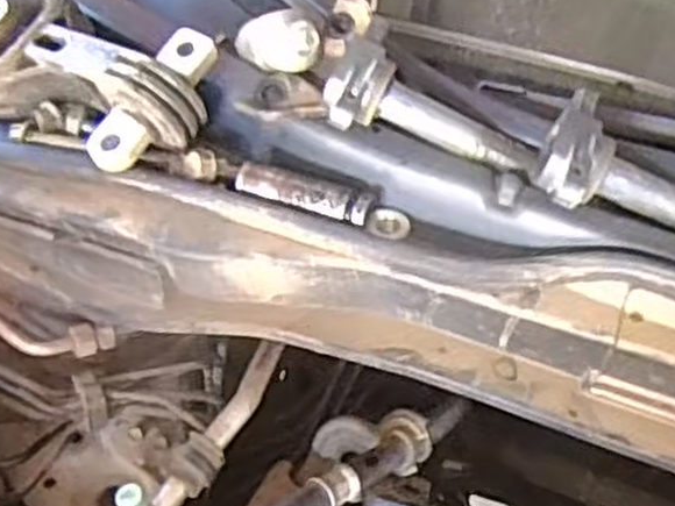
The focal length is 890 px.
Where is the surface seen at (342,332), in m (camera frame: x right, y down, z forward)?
(0.004, 0.048, 0.544)

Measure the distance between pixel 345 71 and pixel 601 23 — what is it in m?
0.193

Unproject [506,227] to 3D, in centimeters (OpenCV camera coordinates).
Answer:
(9.6, -1.5, 49.9)

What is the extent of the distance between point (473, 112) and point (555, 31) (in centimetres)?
9.7

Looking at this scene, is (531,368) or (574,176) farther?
(531,368)

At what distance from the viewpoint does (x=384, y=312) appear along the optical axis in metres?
0.547

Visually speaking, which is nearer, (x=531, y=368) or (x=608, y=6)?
(x=531, y=368)

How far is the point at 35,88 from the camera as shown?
22.72 inches

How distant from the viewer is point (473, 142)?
51.3 cm

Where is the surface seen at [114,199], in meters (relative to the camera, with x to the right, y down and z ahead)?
(-0.135, -0.033, 0.547)

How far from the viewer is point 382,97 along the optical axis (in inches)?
19.93

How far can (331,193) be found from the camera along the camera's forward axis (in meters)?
0.511

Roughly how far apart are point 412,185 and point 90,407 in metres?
0.252

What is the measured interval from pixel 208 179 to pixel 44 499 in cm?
24.9

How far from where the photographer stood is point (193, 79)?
1.786 ft

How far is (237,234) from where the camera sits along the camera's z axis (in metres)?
0.521

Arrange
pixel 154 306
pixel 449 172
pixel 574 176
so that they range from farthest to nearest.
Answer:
pixel 154 306
pixel 449 172
pixel 574 176

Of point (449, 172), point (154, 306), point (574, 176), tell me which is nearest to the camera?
point (574, 176)

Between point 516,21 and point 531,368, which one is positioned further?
point 516,21

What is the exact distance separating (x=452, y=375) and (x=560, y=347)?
6.4 centimetres

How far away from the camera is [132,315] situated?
555mm

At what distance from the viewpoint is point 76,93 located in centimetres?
57.8

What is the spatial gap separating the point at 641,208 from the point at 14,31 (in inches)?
15.76
